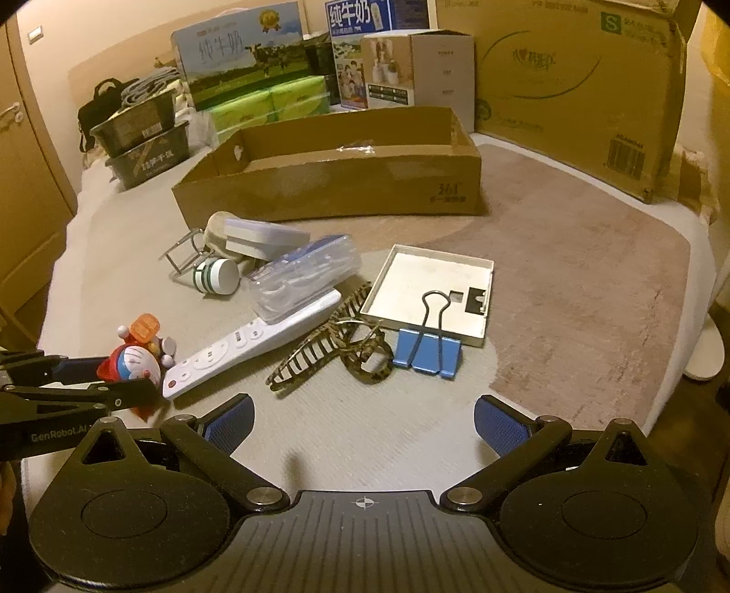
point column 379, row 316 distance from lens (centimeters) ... 24
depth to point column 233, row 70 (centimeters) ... 53
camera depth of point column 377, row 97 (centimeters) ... 48
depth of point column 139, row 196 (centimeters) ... 51
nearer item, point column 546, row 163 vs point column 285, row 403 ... point column 285, row 403
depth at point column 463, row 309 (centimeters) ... 24
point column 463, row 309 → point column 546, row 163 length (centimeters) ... 33
